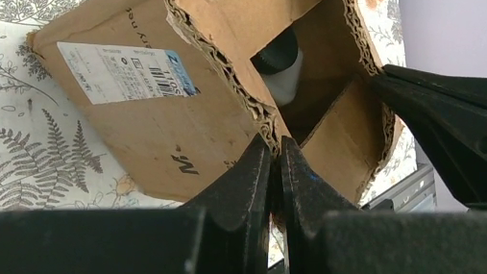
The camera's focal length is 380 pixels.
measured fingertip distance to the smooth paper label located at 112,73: 12.4 centimetres
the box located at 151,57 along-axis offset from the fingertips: 4.8 centimetres
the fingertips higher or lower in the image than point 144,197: higher
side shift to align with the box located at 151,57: left 6.0 centimetres
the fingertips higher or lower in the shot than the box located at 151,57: lower
